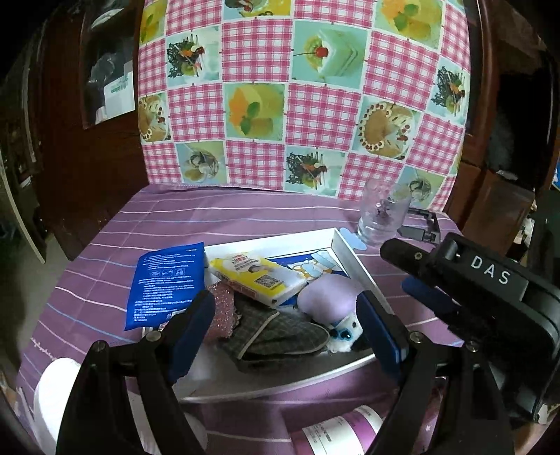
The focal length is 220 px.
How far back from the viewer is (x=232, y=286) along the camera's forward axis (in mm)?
223

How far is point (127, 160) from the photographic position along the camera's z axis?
0.450 metres

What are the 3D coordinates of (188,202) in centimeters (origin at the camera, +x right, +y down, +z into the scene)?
(-21.5, -7.1, 44.3)

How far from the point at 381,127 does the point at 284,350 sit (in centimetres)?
38.3

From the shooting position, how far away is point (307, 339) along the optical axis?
17.5cm

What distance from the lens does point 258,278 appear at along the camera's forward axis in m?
0.226

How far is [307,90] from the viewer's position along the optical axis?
30.4 centimetres

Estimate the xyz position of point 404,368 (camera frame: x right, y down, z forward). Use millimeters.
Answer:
(44, 50, 59)

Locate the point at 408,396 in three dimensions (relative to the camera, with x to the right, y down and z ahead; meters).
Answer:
(0.037, 0.048, 0.042)

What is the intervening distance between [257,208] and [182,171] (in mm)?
213

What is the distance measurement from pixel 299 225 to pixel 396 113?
0.280 metres

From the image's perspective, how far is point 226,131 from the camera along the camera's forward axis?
387 mm

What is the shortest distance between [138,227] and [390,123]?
0.535m

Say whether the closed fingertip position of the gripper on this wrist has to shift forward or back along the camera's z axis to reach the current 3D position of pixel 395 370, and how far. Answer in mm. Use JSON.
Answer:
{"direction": "back", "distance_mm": 69}

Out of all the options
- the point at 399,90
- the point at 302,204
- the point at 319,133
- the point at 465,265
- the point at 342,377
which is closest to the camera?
the point at 465,265

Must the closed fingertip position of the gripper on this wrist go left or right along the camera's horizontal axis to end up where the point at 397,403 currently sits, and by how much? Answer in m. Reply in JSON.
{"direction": "right", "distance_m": 0.032}

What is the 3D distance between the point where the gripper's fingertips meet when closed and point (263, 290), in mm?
81

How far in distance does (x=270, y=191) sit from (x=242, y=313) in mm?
323

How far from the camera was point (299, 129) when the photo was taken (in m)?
0.364

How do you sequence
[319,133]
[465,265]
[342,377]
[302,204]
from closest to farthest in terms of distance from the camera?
[465,265], [342,377], [319,133], [302,204]

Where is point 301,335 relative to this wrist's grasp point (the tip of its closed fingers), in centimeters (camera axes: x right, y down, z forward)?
(1.5, 5.6, 4.7)

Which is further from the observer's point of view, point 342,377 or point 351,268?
point 351,268

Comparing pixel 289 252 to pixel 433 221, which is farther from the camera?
pixel 433 221

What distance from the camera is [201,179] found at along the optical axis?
0.473m

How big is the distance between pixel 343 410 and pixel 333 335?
0.278ft

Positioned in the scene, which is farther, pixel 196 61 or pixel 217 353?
pixel 196 61

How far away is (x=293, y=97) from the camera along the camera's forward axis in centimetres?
31.9
